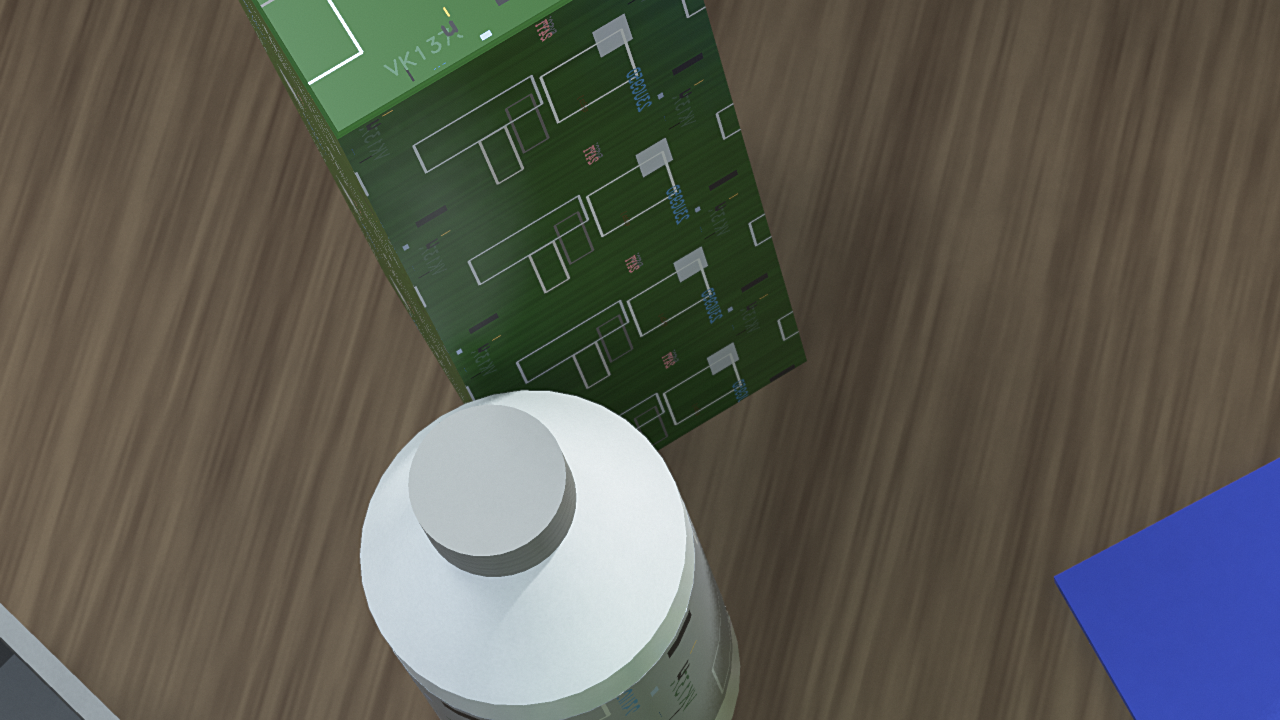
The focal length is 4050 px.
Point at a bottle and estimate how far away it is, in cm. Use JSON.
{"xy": [545, 570], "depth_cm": 76.9}
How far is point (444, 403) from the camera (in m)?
0.907
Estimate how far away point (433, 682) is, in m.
0.788
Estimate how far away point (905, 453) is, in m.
0.888
